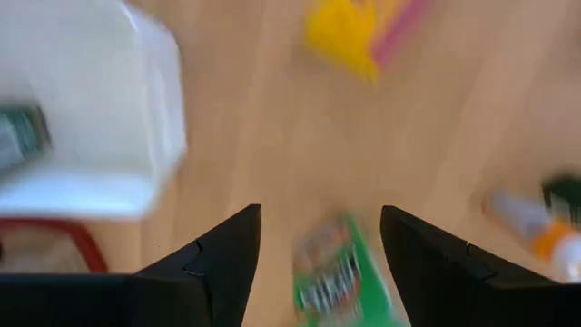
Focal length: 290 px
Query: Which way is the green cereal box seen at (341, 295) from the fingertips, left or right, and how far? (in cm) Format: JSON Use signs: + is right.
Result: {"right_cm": 2.6}
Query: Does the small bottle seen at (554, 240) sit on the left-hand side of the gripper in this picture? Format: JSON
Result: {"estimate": false}
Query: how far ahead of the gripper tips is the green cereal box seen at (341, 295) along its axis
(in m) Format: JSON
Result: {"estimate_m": 0.074}
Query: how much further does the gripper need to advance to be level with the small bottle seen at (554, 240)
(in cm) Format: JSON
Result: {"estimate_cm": 8.8}
